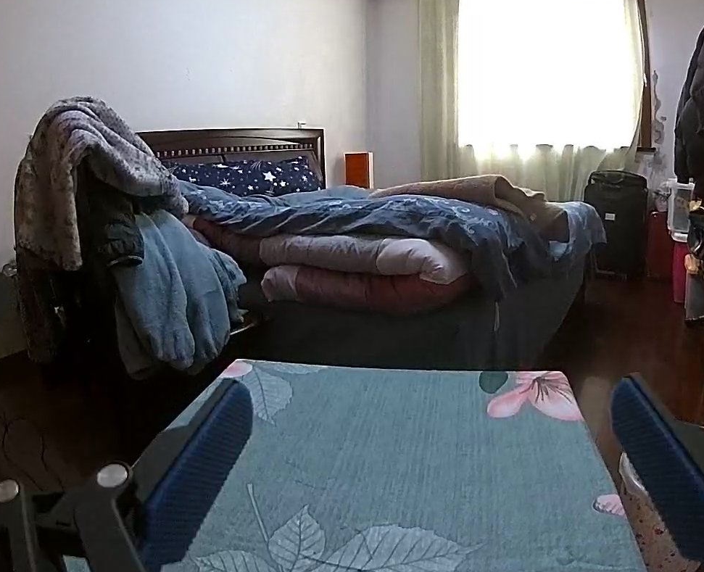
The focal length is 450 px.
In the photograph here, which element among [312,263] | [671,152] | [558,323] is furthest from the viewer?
[671,152]

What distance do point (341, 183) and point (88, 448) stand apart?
9.693 feet

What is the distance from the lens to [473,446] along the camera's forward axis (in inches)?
20.12

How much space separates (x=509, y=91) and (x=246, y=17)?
80.75 inches

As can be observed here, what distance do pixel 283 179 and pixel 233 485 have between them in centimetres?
239.9

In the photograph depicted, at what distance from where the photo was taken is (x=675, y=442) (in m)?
0.070

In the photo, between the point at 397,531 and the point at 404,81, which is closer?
the point at 397,531

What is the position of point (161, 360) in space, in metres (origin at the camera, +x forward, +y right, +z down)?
(0.912, -0.424, 0.166)

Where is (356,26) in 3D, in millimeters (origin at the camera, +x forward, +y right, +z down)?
(3500, -43, -2294)

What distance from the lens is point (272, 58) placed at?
288.3 centimetres

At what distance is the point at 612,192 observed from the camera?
2523 millimetres

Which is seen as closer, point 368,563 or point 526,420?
point 368,563

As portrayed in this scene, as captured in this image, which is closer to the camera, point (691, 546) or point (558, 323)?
point (691, 546)

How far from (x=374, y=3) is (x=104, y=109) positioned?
3.556 metres

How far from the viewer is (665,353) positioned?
1633 mm

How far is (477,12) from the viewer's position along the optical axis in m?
2.997

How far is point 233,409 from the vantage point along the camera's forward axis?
0.106 metres

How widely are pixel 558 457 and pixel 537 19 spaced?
3.387 metres

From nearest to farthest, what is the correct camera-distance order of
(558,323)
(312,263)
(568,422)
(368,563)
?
1. (368,563)
2. (568,422)
3. (312,263)
4. (558,323)

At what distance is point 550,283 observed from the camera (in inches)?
56.62

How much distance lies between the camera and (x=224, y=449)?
0.101m

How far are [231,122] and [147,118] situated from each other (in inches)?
25.22

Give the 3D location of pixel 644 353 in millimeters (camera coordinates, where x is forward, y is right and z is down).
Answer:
(1674, 1290, 331)
